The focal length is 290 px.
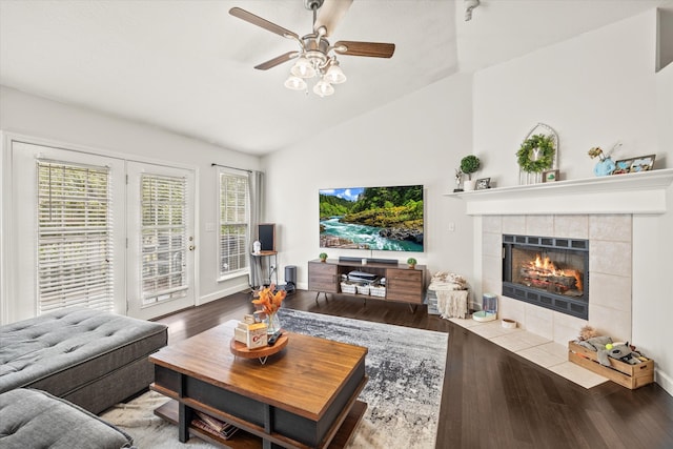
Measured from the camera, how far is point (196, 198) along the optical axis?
416cm

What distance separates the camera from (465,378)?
2.32 m

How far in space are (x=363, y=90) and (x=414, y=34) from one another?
100 cm

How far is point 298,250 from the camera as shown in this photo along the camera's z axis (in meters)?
5.04

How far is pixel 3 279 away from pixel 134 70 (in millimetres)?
2062

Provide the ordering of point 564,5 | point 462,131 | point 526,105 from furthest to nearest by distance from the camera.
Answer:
point 462,131
point 526,105
point 564,5

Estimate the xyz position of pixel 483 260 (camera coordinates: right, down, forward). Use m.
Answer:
(1.89, 0.46, 3.73)

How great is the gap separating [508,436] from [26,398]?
8.08 ft

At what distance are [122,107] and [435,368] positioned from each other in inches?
156

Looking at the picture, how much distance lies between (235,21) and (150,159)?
2.15 meters

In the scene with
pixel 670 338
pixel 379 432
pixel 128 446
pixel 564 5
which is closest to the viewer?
pixel 128 446

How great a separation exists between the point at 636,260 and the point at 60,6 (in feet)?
15.1

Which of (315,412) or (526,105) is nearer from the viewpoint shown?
(315,412)

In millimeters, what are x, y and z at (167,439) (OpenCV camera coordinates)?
(-982, 1248, 1683)

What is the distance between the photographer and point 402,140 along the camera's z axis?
168 inches

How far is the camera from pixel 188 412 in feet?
5.48

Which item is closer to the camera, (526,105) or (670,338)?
(670,338)

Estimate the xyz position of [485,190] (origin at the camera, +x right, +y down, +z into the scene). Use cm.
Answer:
(173, -39, 337)

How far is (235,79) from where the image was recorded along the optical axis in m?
2.91

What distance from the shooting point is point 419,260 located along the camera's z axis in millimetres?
4160

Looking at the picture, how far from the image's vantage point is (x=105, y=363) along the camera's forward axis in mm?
1853

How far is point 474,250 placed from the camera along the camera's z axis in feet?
12.7

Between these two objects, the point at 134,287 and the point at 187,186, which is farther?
the point at 187,186
